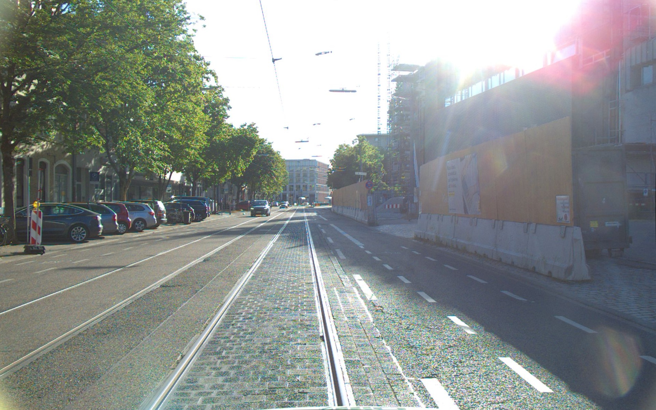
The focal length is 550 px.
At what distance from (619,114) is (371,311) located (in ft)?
128

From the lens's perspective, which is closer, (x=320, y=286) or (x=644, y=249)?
(x=320, y=286)

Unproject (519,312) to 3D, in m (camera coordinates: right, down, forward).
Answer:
(2.53, 1.43, 7.51)

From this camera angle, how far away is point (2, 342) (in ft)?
20.1

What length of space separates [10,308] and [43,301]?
501 millimetres

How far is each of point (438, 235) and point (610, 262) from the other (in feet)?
27.2

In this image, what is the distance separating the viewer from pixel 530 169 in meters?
12.4

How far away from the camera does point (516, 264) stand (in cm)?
1273

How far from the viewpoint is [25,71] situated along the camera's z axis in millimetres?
19800

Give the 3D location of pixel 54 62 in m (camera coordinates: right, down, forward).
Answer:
(-9.44, -4.49, 18.70)

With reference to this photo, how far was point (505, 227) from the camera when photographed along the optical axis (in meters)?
14.1

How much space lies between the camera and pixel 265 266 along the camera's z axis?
502 inches

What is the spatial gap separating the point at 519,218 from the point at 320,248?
6.50m

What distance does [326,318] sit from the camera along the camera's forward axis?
710 cm

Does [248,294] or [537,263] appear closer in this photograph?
[248,294]

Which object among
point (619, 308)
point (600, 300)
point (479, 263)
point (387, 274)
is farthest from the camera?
point (479, 263)

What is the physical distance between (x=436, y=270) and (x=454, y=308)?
4142 millimetres

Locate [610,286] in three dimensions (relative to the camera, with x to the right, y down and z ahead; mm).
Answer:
(4744, 1391, 9464)

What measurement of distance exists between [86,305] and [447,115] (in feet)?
212

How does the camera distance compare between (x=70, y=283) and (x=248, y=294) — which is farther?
(x=70, y=283)

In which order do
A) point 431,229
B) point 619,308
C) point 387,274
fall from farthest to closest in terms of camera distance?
1. point 431,229
2. point 387,274
3. point 619,308

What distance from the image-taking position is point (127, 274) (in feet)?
37.8

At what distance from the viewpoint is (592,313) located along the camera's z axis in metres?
7.45
